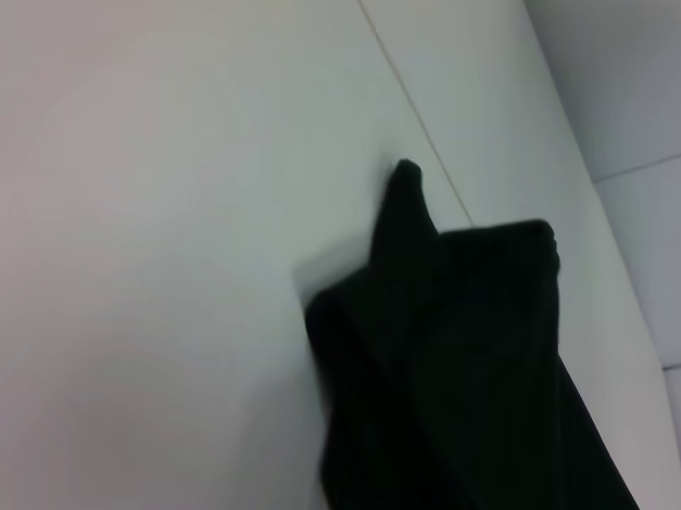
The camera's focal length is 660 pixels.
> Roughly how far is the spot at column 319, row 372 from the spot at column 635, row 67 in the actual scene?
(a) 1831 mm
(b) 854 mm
b
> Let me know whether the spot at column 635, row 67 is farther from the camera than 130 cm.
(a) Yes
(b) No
b
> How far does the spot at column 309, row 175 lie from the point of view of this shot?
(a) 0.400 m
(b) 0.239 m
b
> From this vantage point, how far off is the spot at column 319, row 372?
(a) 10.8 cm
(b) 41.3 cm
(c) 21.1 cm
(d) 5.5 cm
c
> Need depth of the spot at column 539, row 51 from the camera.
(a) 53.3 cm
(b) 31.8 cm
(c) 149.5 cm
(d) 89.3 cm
d
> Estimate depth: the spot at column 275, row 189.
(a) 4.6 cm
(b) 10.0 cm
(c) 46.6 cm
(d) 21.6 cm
d
